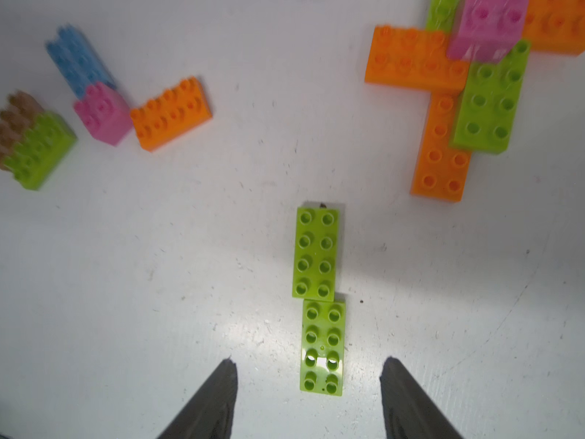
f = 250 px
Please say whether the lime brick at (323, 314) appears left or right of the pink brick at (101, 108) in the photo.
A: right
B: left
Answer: A
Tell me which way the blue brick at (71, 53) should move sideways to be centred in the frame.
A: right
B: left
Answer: A
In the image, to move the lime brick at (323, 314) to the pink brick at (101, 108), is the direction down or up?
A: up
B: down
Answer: A
